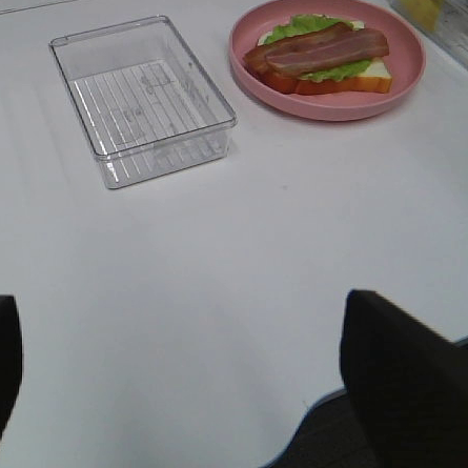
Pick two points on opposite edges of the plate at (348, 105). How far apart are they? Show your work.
Physical size ~ 20.3 cm
Opposite edges: (229, 57), (424, 57)
Size in pixels = 424 - 229 = 195 px
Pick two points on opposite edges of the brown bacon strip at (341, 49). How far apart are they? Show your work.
Physical size ~ 13.4 cm
Opposite edges: (270, 66), (386, 39)
Size in pixels = sqrt((386 - 270)**2 + (66 - 39)**2) = 119 px
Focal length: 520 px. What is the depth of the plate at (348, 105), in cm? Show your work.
Distance = focal length * physical size / size in pixels = 520 * 20.3 / 195 = 54.1 cm
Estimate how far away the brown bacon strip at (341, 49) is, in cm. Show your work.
Distance = focal length * physical size / size in pixels = 520 * 13.4 / 119 = 58.6 cm
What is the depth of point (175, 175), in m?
0.485
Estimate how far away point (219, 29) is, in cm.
64.4
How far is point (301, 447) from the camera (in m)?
0.388
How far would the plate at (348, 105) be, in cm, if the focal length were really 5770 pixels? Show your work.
Distance = focal length * physical size / size in pixels = 5770 * 20.3 / 195 = 600.7 cm
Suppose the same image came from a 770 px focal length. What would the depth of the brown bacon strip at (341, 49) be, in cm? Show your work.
Distance = focal length * physical size / size in pixels = 770 * 13.4 / 119 = 86.7 cm
